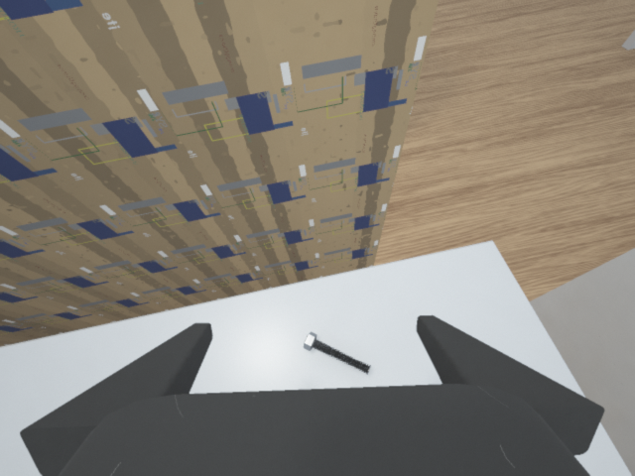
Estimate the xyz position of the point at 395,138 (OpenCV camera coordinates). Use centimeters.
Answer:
(12.2, -15.7, 44.3)

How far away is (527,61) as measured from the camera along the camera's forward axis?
6.001 ft

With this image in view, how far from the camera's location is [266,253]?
677 mm

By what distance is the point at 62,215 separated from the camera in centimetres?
44.3

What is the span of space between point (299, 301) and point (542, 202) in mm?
1504

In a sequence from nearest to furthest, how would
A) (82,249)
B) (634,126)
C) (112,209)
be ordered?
1. (112,209)
2. (82,249)
3. (634,126)

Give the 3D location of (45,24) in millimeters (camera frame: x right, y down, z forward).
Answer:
(-239, -188, 247)

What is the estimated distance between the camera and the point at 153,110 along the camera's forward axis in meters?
0.331

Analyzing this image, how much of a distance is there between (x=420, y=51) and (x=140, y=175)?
1.329ft

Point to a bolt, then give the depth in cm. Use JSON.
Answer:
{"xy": [333, 352], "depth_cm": 22.2}

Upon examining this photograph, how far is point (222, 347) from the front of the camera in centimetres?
23.9

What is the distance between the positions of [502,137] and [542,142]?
19.2cm

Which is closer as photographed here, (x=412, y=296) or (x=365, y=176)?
(x=412, y=296)

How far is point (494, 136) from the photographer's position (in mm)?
1529

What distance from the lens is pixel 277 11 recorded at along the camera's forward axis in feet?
0.894

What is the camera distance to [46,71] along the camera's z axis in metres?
0.277

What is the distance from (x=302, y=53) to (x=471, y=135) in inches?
61.01

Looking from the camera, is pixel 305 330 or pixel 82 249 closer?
pixel 305 330
